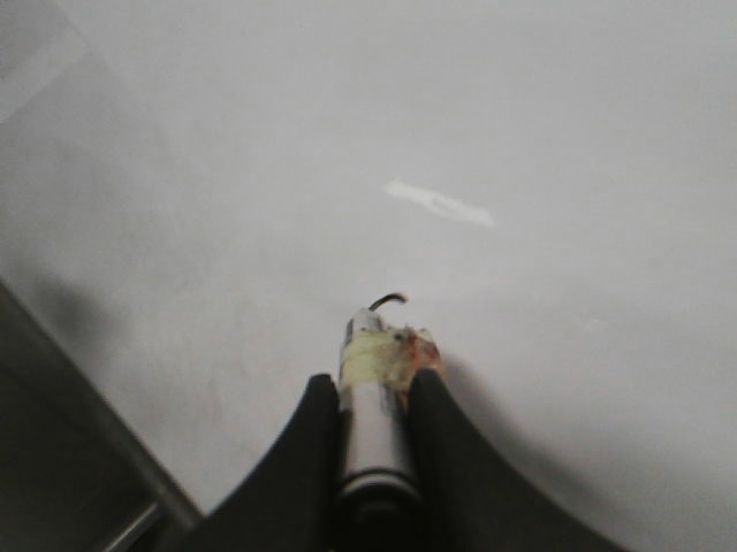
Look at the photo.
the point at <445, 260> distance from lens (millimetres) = 205
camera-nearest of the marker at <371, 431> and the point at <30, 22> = marker at <371, 431>
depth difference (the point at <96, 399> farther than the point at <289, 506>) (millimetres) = 314
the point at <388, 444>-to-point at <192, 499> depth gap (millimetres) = 202
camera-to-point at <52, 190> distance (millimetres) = 426
